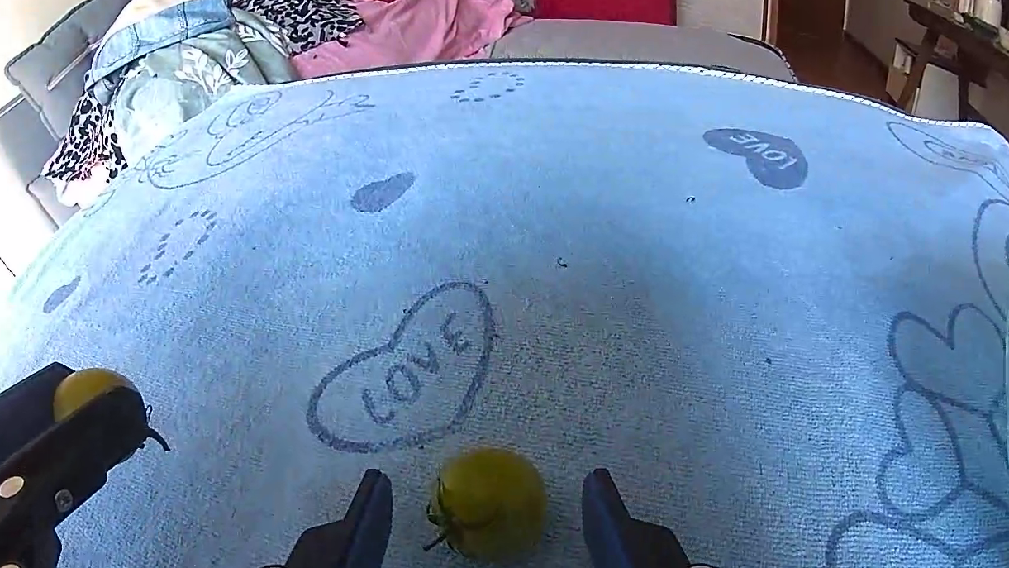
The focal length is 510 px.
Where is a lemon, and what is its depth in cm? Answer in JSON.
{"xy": [88, 387], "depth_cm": 10.9}
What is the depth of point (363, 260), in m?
0.22
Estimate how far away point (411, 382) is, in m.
0.17
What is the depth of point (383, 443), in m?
0.16
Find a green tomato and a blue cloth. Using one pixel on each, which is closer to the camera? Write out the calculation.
Green tomato: pixel (491, 515), depth ≈ 11.9 cm
Blue cloth: pixel (572, 212), depth ≈ 22.5 cm
Compare the depths: 11.9 < 22.5
Answer: green tomato
